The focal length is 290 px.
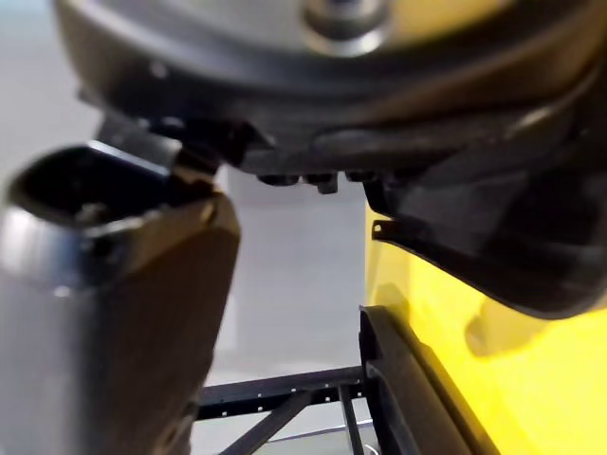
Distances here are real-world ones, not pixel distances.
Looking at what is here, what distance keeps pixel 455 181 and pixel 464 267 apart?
30mm

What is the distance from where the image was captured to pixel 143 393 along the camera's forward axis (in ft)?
0.20

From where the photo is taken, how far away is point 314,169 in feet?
0.24

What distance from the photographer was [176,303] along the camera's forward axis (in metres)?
0.06

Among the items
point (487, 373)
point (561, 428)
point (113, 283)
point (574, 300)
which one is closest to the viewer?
point (113, 283)

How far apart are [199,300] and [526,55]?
3.23 inches

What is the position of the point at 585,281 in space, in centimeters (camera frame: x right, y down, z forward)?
(6.8, 1.2, 7.1)

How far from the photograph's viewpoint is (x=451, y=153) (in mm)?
69

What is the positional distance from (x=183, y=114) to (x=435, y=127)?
51 mm

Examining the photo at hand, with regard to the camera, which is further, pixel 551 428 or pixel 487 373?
pixel 487 373

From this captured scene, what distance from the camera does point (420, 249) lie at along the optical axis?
4.80 inches

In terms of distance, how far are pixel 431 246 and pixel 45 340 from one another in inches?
4.59

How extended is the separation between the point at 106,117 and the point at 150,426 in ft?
0.22

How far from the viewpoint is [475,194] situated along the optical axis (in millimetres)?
96

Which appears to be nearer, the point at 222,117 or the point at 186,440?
the point at 222,117

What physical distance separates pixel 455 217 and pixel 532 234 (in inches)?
1.00

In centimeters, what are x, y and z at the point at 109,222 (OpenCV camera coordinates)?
(-3.3, -0.2, 4.7)

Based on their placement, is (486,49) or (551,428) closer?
(486,49)

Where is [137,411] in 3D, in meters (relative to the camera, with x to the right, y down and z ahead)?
(-0.036, 0.037, 0.061)

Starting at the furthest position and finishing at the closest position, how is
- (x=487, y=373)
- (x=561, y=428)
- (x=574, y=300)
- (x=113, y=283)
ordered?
1. (x=487, y=373)
2. (x=561, y=428)
3. (x=574, y=300)
4. (x=113, y=283)

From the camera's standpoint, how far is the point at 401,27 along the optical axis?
0.155 feet

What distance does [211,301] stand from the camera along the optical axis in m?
0.07

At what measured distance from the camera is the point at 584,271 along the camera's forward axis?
71 millimetres
